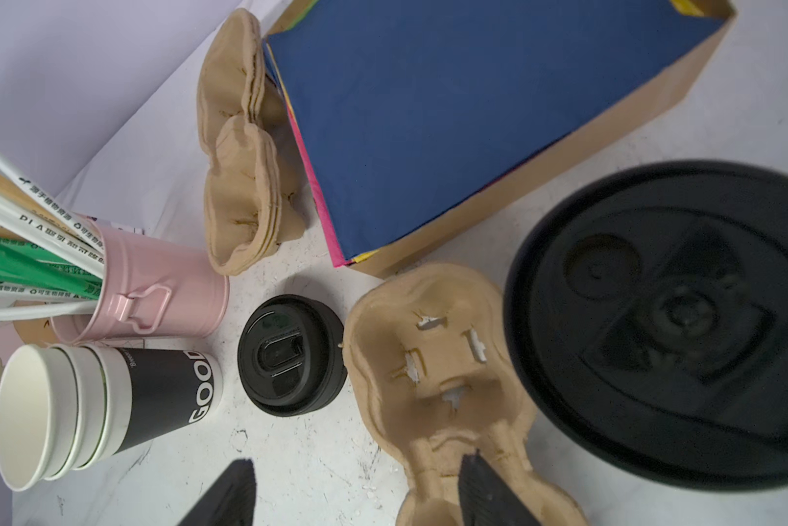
How far is the large black lid seen at (667, 307) in front of your fingers, counting only the gripper's forward direction?
Answer: 0.6 inches.
The brown moulded-pulp two-cup carrier seen at (445, 405) sits on which side of the fingers, left or right?
Answer: Right.
What is the distance between the camera and the brown moulded-pulp two-cup carrier seen at (445, 405)?
Answer: 8.7 inches.
Tell me whether the large black lid seen at (667, 307) sits left of the fingers.
Answer: No.
How far is the large black lid seen at (667, 307) displaced vertically from the end effector's aim, in the end effector frame?
Answer: Up: 1.7 inches.
